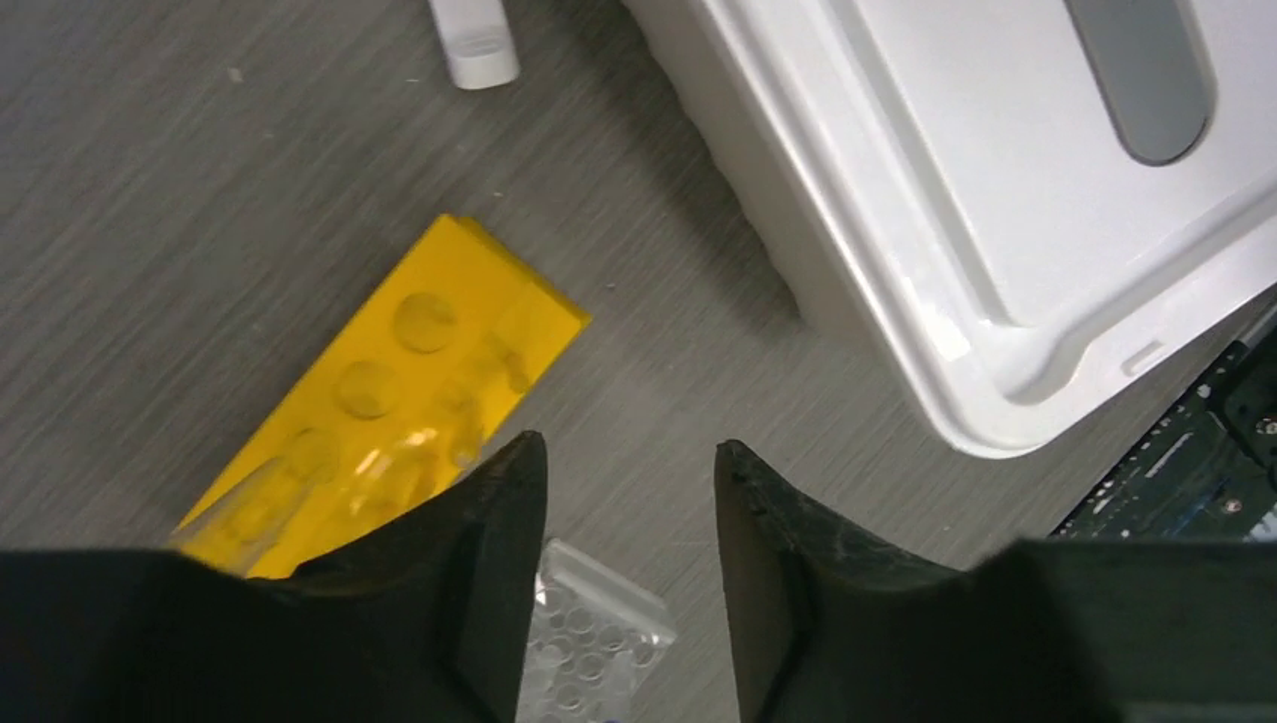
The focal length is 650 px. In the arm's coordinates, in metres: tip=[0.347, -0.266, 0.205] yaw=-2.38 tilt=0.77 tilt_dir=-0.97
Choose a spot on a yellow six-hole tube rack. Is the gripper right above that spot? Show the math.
Yellow six-hole tube rack: pixel (463, 327)
Where the gripper would land: (574, 360)
Gap right in the picture ~ -0.046 m
Gap up in the picture ~ 0.023 m
Picture right, in the arm's axes = (cos(yaw), sin(yaw)) = (cos(-2.38), sin(-2.38)) = (-0.724, -0.690)
Picture up, in the arm's axes = (-sin(yaw), cos(yaw)) = (0.690, -0.724)
Move = gap right * picture right + gap up * picture up = -0.046 * (-0.724, -0.690) + 0.023 * (0.690, -0.724) = (0.049, 0.015) m
Target = tip + move = (0.347, -0.266) + (0.049, 0.015) = (0.396, -0.251) m
Distance to move = sqrt(0.049**2 + 0.015**2) = 0.051 m
Lined up (within 0.02 m)? 0.051 >= 0.02, so no
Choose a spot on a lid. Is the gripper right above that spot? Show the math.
Lid: pixel (1044, 255)
Where the gripper would land: (574, 360)
Gap right in the picture ~ 0.133 m
Gap up in the picture ~ 0.046 m
Picture right, in the arm's axes = (cos(yaw), sin(yaw)) = (cos(-2.38), sin(-2.38)) = (-0.724, -0.690)
Picture up, in the arm's axes = (-sin(yaw), cos(yaw)) = (0.690, -0.724)
Move = gap right * picture right + gap up * picture up = 0.133 * (-0.724, -0.690) + 0.046 * (0.690, -0.724) = (-0.065, -0.125) m
Target = tip + move = (0.347, -0.266) + (-0.065, -0.125) = (0.282, -0.391) m
Distance to move = sqrt((-0.065)**2 + (-0.125)**2) = 0.141 m
Lined up (within 0.02 m)? 0.141 >= 0.02, so no
